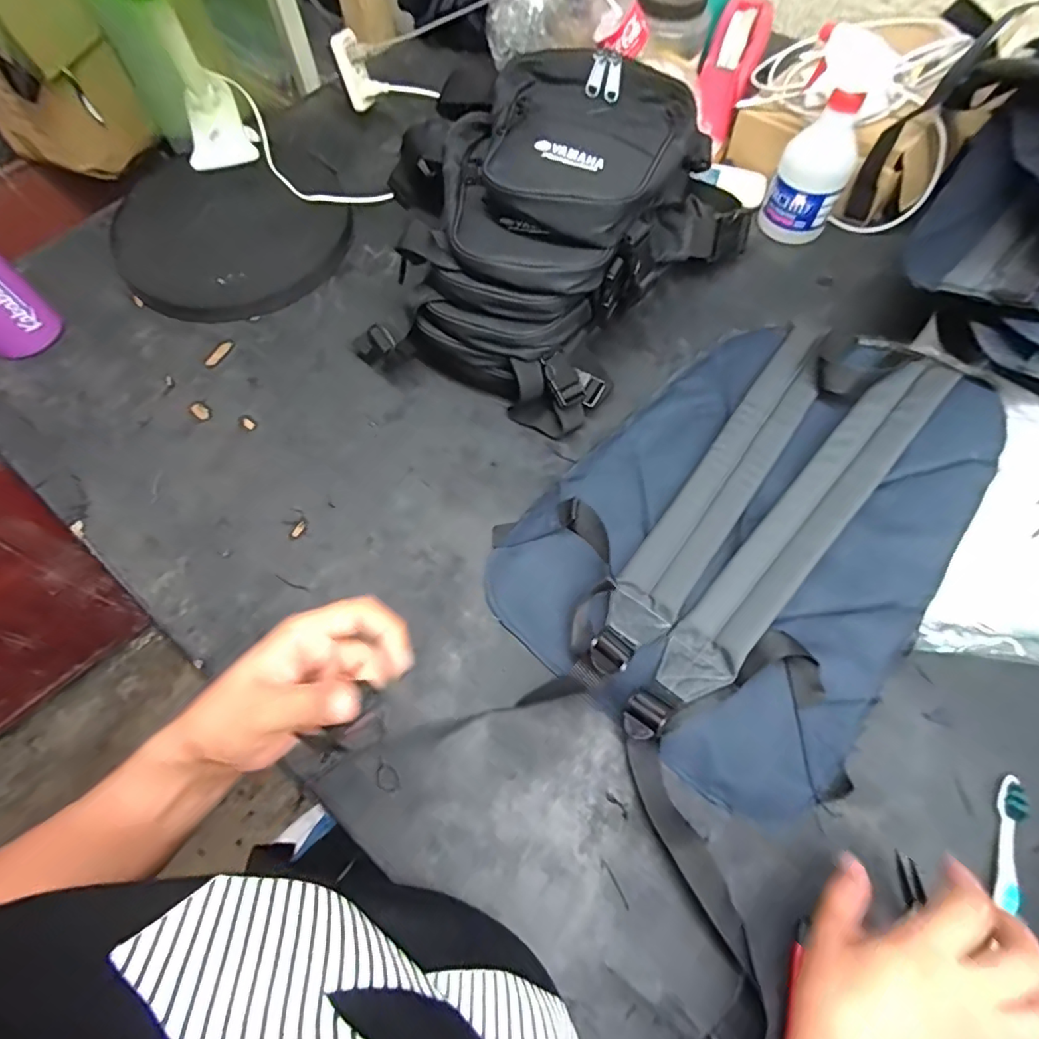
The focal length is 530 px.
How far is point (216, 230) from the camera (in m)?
0.621
